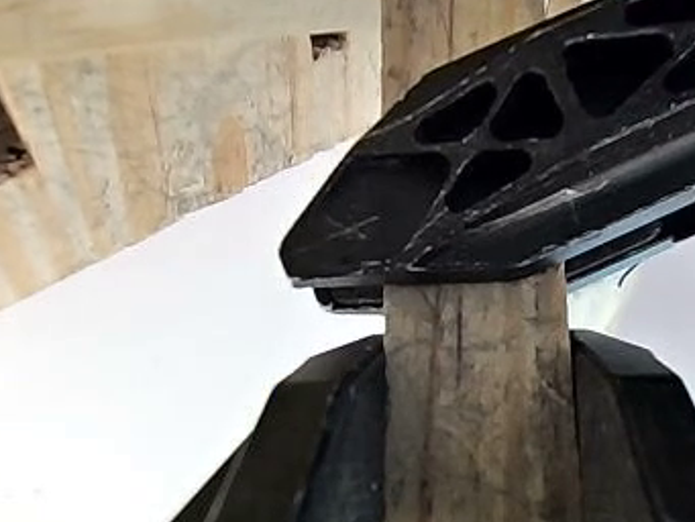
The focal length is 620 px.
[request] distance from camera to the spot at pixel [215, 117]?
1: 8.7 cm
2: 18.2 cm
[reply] 2: 18.2 cm
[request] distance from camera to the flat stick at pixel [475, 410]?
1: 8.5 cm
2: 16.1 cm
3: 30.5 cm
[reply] 1: 8.5 cm
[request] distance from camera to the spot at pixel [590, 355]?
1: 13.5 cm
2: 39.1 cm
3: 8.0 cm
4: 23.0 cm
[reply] 3: 8.0 cm
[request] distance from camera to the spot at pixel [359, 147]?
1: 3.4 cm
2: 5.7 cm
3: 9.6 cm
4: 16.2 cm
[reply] 3: 9.6 cm
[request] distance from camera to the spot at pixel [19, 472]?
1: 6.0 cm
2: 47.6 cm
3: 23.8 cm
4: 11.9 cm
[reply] 3: 23.8 cm
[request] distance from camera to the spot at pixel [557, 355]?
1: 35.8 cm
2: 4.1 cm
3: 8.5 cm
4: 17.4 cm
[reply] 3: 8.5 cm
